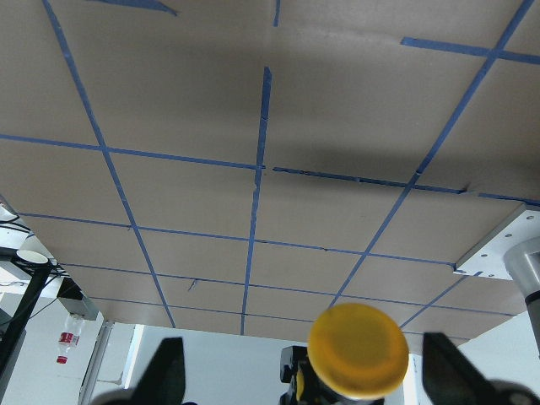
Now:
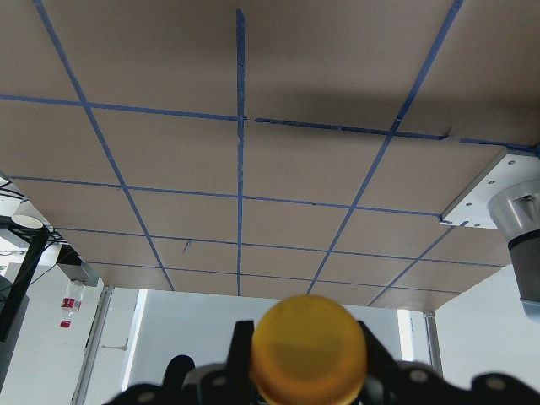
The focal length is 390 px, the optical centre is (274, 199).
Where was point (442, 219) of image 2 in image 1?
[456, 269]
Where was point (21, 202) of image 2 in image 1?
[27, 236]
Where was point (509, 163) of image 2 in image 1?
[527, 218]
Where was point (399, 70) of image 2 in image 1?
[422, 128]
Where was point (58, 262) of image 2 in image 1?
[59, 296]
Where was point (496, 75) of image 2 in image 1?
[518, 136]
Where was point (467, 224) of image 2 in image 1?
[480, 274]
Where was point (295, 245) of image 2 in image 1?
[304, 288]
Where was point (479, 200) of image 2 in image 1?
[495, 252]
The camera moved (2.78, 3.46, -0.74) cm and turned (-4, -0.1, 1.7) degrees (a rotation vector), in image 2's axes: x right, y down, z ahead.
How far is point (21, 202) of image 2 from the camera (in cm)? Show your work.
Match in image 1: (27, 236)
Lens distortion: small
Corrected for the turn = (27, 236) rotated by (4, 0.1, -1.7) degrees = (30, 216)
Parallax in y = 216 - 202 = 14 px
Pixels from centre = 216 - 199 = 17 px
Depth = (focal length × move down - pixels from centre × move ahead) / parallax = (390 × 3.46 - 17 × (-0.74)) / 14 = (1349.4 - (-12.58)) / 14 = 1361.98 / 14 = 97.3 cm
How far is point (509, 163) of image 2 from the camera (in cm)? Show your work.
Match in image 1: (527, 218)
Lens distortion: small
Corrected for the turn = (527, 218) rotated by (4, 0.1, -1.7) degrees = (528, 183)
Parallax in y = 183 - 163 = 20 px
Pixels from centre = 183 - 199 = -16 px
Depth = (focal length × move down - pixels from centre × move ahead) / parallax = (390 × 3.46 - (-16) × (-0.74)) / 20 = (1349.4 - 11.84) / 20 = 1337.56 / 20 = 66.9 cm
